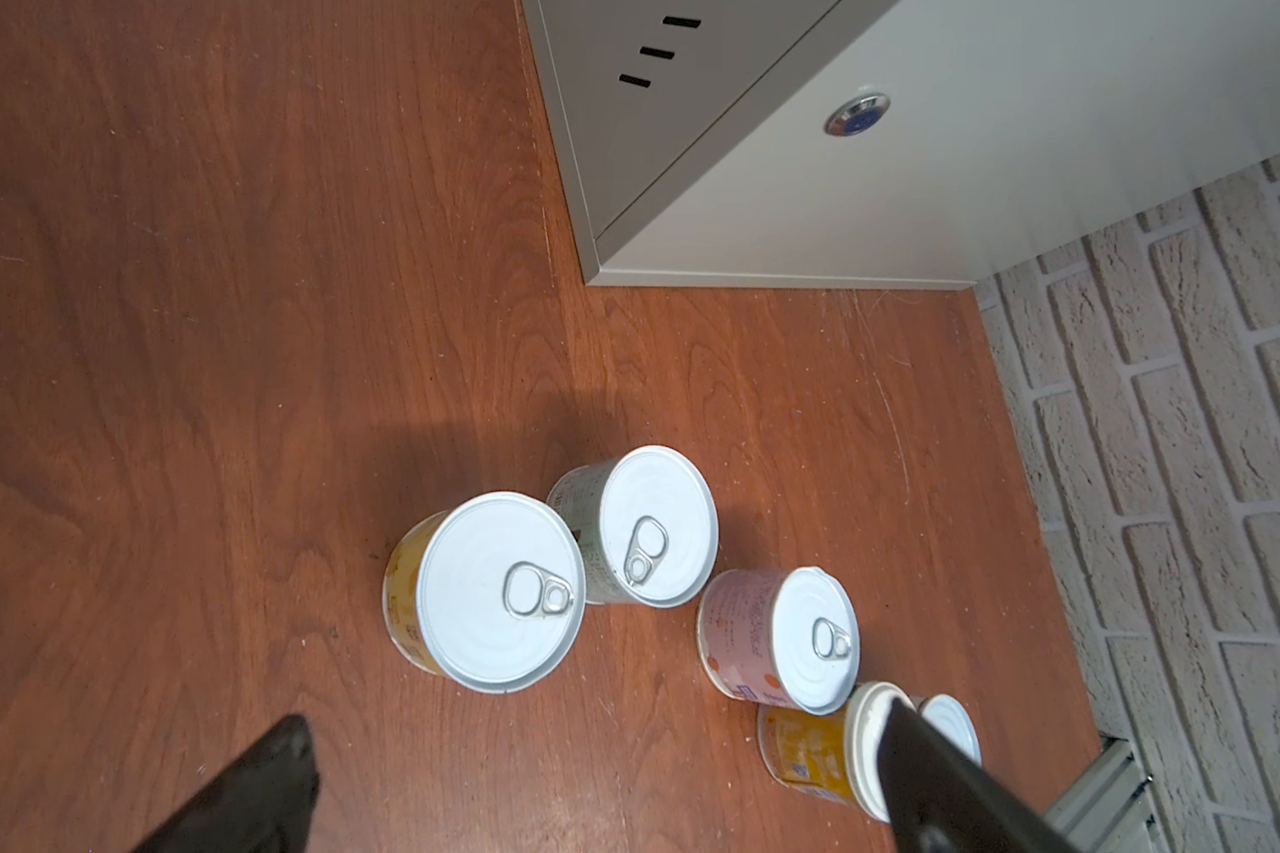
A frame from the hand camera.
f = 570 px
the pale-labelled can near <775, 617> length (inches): 3.8
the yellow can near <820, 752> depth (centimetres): 32.6
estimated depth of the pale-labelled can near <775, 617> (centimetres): 31.4
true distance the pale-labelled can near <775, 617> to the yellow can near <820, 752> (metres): 0.082
